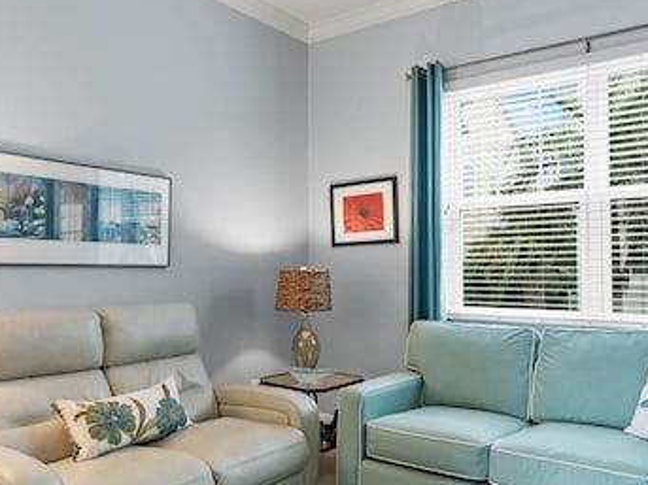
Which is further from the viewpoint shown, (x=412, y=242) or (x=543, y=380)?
(x=412, y=242)

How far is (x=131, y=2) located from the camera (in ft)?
10.8

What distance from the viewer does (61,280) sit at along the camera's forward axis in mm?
2940

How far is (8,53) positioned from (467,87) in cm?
239

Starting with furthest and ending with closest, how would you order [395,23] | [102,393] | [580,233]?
1. [395,23]
2. [580,233]
3. [102,393]

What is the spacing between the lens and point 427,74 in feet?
12.0

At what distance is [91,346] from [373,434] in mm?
1284

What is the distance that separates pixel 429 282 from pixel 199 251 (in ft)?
4.42

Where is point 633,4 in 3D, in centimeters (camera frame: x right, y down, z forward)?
(156, -120, 307)

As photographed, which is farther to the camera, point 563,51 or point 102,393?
point 563,51

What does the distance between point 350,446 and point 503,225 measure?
1566mm

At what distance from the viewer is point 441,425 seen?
8.50 ft

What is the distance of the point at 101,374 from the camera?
2.72 meters

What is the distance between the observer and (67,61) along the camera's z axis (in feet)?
9.79

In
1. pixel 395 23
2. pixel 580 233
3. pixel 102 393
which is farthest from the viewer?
pixel 395 23

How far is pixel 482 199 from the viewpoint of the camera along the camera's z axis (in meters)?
3.60

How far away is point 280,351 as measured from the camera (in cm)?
411

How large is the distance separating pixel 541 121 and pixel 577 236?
2.20ft

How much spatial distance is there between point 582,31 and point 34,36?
8.84 feet

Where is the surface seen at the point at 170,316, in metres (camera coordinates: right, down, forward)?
(-0.75, 0.36, 3.06)

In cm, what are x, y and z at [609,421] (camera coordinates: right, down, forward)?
(122, 76, 256)

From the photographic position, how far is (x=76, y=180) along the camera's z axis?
298cm

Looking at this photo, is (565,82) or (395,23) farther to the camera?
(395,23)
